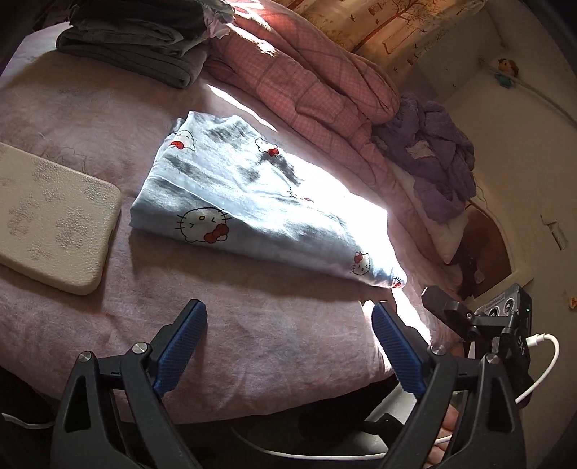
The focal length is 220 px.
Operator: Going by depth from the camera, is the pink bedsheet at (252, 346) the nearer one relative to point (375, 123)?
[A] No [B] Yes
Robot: B
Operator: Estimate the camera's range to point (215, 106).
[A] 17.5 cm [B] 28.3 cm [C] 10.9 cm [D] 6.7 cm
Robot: B
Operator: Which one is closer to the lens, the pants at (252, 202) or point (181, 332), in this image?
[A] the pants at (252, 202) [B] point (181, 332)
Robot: B
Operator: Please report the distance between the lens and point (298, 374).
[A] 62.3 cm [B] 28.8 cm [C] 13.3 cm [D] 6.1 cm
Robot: C
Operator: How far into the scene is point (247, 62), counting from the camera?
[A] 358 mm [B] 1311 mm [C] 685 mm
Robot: A
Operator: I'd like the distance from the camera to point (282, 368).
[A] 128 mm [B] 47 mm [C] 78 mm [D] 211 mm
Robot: A
